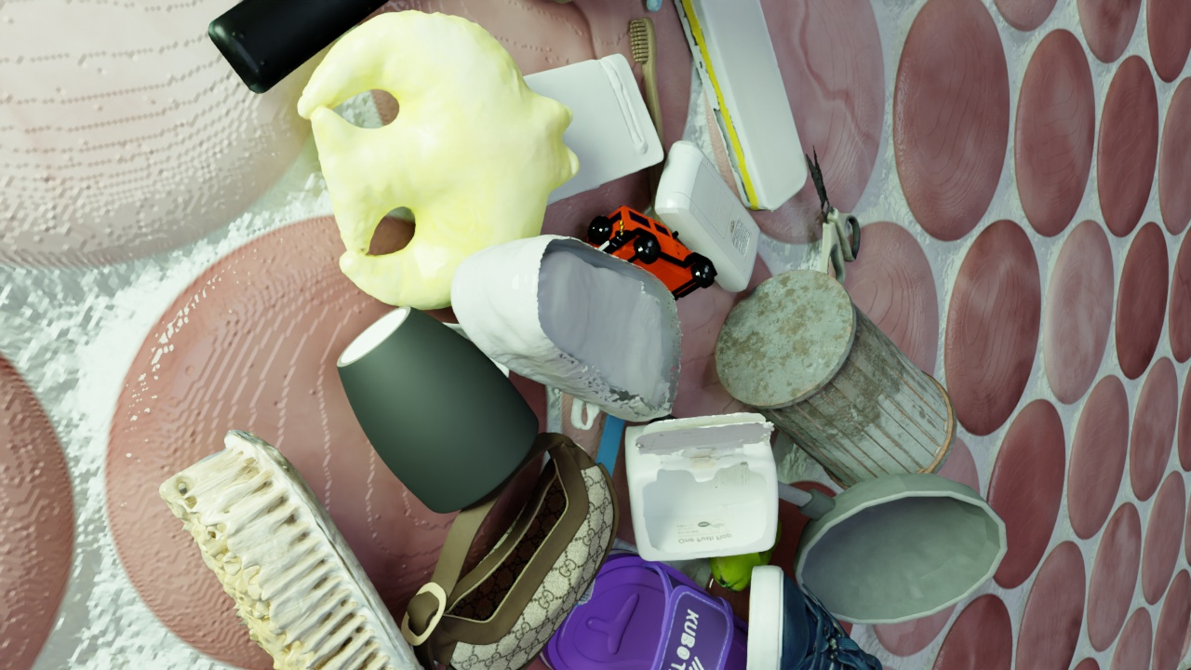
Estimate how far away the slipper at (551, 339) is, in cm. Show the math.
Opposite edges: (454, 273), (679, 373)
Real size parallel to the image plane: about 15.7 cm
Size in the image = sqrt((679 - 454)^2 + (373 - 273)^2) = 246 px
Focal length: about 850 px
Distance from the camera = focal length * real size / size in the image = 850 * 15.7 / 246 = 54.2 cm
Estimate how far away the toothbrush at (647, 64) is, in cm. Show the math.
Opposite edges: (638, 18), (659, 219)
Real size parallel to the image plane: about 14.9 cm
Size in the image = sqrt((659 - 638)^2 + (219 - 18)^2) = 202 px
Distance from the camera = focal length * real size / size in the image = 850 * 14.9 / 202 = 62.7 cm
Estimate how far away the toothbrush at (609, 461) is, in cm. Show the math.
Opposite edges: (615, 417), (578, 605)
Real size parallel to the image plane: about 13.8 cm
Size in the image = sqrt((615 - 578)^2 + (605 - 417)^2) = 192 px
Distance from the camera = focal length * real size / size in the image = 850 * 13.8 / 192 = 61.1 cm
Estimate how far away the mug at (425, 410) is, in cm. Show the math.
Opposite edges: (366, 328), (498, 486)
Real size parallel to the image plane: about 12.0 cm
Size in the image = sqrt((498 - 366)^2 + (486 - 328)^2) = 206 px
Distance from the camera = focal length * real size / size in the image = 850 * 12.0 / 206 = 49.5 cm
